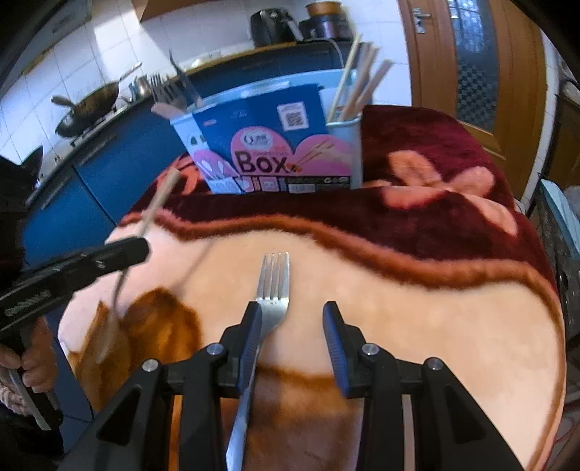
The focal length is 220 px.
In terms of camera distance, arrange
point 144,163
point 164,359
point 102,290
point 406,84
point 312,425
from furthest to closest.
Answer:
point 406,84
point 144,163
point 102,290
point 164,359
point 312,425

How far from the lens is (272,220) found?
196 millimetres

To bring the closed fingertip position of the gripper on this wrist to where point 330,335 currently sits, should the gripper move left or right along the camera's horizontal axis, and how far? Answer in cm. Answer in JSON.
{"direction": "right", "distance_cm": 1.8}

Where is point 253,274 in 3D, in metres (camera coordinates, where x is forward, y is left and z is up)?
(0.164, 0.027, -0.017)

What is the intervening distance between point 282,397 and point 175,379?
0.210 feet

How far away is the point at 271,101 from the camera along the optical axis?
0.142m

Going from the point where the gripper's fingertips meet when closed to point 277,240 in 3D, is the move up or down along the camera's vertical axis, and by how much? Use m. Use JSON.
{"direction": "up", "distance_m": 0.046}

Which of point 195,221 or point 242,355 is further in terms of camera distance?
point 195,221

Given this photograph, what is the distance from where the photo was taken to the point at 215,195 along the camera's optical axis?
25.9 cm

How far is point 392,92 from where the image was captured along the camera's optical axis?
3.479ft

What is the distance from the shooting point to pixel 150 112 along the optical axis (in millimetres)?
495

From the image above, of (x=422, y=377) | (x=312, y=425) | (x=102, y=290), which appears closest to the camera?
(x=422, y=377)

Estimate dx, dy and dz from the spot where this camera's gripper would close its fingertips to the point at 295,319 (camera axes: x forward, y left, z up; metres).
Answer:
(0.005, -0.002, -0.006)

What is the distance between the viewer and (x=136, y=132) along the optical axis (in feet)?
1.640

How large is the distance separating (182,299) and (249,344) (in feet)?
0.346

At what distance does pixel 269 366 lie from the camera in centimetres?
11.8

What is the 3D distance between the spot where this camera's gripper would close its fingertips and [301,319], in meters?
0.009

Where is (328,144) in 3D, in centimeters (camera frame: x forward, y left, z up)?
(16.7, -3.1, 8.8)

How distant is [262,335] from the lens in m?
0.131

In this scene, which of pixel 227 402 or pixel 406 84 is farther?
pixel 406 84

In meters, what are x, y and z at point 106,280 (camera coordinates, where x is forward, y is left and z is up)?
(0.215, 0.239, -0.038)

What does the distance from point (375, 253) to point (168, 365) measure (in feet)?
0.463

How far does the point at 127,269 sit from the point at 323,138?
182 mm

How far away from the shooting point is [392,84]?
1.012 meters

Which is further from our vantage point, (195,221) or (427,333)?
(195,221)

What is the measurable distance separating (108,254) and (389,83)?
1.605 m

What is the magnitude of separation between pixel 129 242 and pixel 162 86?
0.568 feet
